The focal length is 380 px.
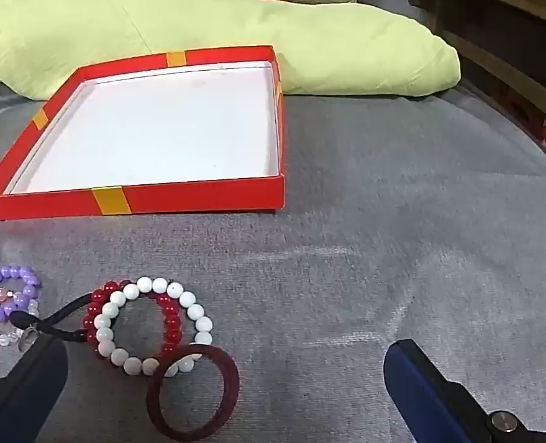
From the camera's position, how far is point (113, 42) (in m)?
0.435

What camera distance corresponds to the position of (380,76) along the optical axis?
1.516 ft

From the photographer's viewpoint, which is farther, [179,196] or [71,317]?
[179,196]

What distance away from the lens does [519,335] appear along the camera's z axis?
0.721ft

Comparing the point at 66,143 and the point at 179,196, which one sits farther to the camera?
the point at 66,143

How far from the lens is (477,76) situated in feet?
3.012

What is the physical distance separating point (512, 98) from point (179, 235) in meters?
0.959

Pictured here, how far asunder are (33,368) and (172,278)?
0.162 metres

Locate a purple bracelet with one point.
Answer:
[7, 293]

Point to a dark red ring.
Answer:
(193, 393)

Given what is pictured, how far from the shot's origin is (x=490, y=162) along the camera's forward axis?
0.385 metres

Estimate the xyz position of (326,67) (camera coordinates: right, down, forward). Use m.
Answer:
(0.071, -0.194, 0.453)

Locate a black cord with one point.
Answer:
(75, 305)

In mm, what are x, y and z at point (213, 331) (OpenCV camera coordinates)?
(-33, 64, 212)

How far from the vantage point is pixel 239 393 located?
18.6cm

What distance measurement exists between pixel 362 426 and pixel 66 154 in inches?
13.86

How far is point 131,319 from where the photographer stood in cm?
21.4

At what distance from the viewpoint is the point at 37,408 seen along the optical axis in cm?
7.5

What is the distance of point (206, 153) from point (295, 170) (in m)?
0.083

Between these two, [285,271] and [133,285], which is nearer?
[133,285]

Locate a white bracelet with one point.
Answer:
(148, 327)

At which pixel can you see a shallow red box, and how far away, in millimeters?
(142, 197), 267 millimeters

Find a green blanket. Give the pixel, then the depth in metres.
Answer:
[154, 39], 0.442 metres
